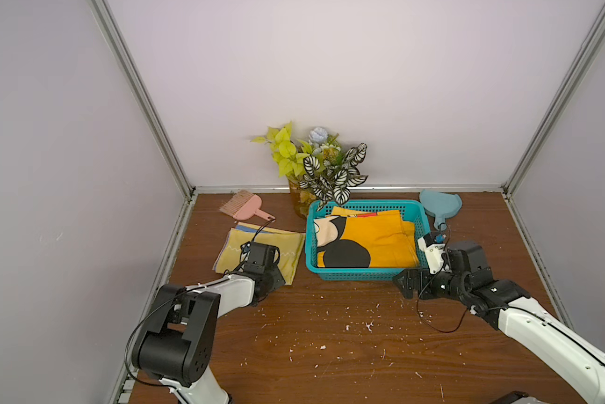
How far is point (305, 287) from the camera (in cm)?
98.3
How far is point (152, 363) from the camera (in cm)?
47.5
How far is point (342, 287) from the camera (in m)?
0.982
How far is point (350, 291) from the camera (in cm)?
98.3
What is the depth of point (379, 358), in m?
0.855
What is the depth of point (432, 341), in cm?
89.3
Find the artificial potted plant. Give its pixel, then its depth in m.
(323, 167), 0.932 m
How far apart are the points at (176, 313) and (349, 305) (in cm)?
51.5
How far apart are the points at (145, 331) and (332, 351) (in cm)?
50.0
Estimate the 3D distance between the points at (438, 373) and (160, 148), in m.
1.046
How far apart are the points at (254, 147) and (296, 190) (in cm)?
18.4
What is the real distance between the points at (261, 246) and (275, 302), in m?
0.238
